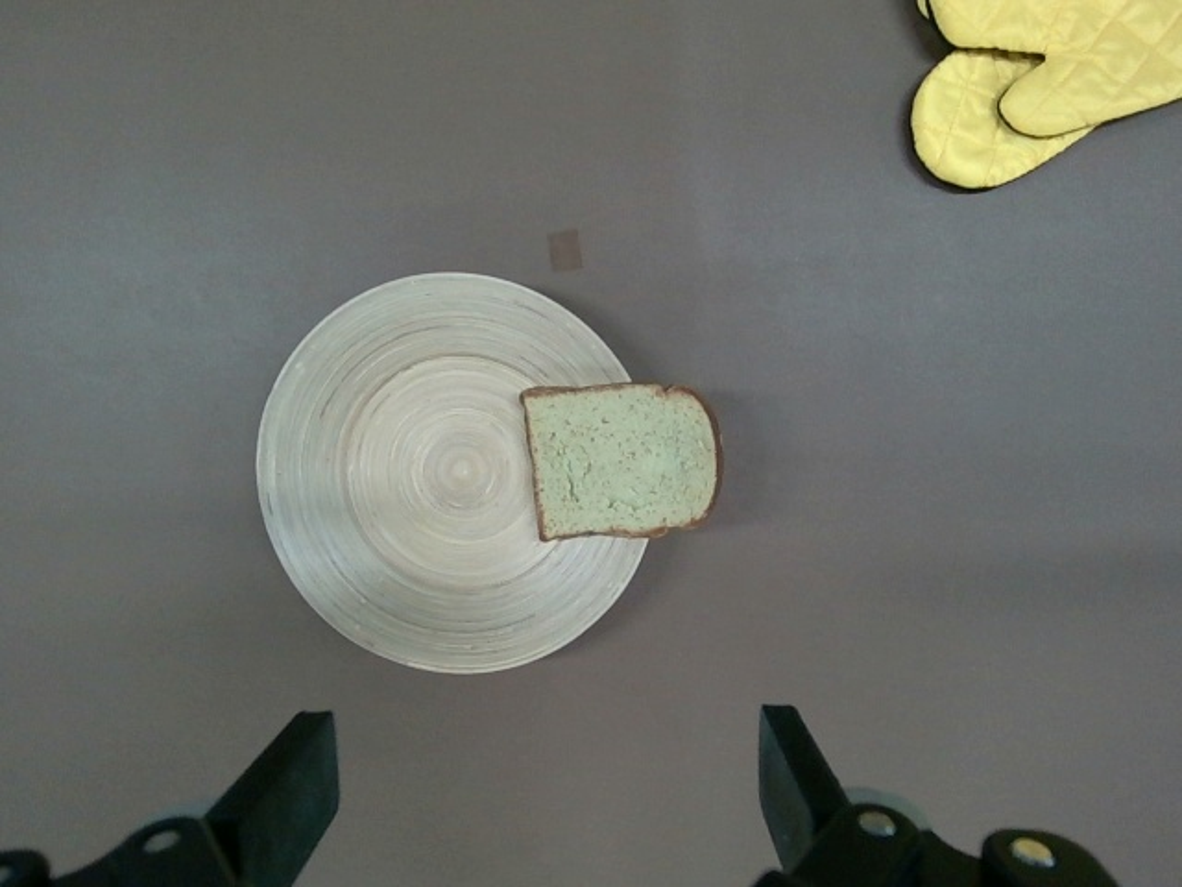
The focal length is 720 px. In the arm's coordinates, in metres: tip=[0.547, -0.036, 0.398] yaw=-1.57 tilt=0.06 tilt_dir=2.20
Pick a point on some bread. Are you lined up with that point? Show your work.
Bread: at (625, 457)
Spot straight below the gripper: (608, 474)
Offset right in the picture: about 0.013 m
Offset up in the picture: about 0.013 m
Picture right, in the arm's axes = (cos(yaw), sin(yaw)) = (cos(-1.57), sin(-1.57)) = (0.001, -1.000)
Picture up, in the arm's axes = (-sin(yaw), cos(yaw)) = (1.000, 0.001)
Move = offset right * picture right + offset up * picture up = 0.013 * (0.001, -1.000) + 0.013 * (1.000, 0.001) = (0.013, -0.013) m
New position = tip + move = (0.547, -0.036) + (0.013, -0.013) = (0.560, -0.049) m
Distance to move = sqrt(0.013^2 + (-0.013)^2) = 0.018 m
Lined up (within 0.02 m)? 0.018 < 0.02, so yes
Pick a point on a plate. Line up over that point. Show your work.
Plate: at (396, 479)
Spot straight below the gripper: (608, 474)
Offset right in the picture: about -0.170 m
Offset up in the picture: about -0.007 m
Picture right, in the arm's axes = (cos(yaw), sin(yaw)) = (cos(-1.57), sin(-1.57)) = (0.001, -1.000)
Picture up, in the arm's axes = (-sin(yaw), cos(yaw)) = (1.000, 0.001)
Move = offset right * picture right + offset up * picture up = -0.170 * (0.001, -1.000) + (-0.007) * (1.000, 0.001) = (-0.007, 0.170) m
New position = tip + move = (0.547, -0.036) + (-0.007, 0.170) = (0.540, 0.134) m
Distance to move = sqrt((-0.007)^2 + 0.170^2) = 0.170 m
Lined up before moving (within 0.02 m)? 0.170 >= 0.02, so no
